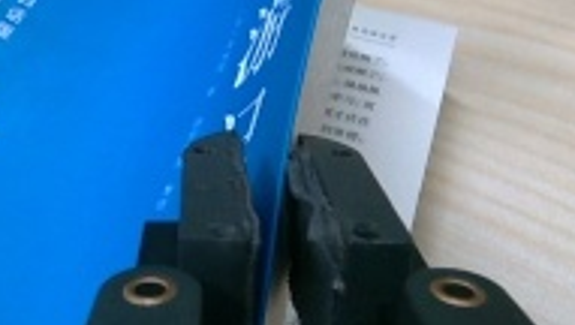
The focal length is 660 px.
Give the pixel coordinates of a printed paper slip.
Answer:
(386,82)

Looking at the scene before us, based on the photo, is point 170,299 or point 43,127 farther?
point 43,127

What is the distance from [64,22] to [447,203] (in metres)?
0.126

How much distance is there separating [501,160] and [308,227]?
0.457 feet

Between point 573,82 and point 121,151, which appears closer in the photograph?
point 121,151

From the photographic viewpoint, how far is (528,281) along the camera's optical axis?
18.7 cm

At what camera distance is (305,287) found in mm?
88

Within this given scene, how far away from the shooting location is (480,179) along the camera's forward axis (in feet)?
0.686

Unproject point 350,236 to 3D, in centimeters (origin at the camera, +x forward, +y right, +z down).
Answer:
(7.5, 0.7, 0.8)

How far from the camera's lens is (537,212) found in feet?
0.653

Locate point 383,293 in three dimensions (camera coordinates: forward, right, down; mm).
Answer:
(76, 11, 15)

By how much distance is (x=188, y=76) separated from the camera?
173 millimetres

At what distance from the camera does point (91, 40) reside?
0.592 feet

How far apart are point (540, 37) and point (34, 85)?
0.171 m

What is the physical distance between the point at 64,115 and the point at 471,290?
124 millimetres

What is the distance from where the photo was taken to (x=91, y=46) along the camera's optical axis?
18.0 centimetres

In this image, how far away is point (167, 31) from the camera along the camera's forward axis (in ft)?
0.596
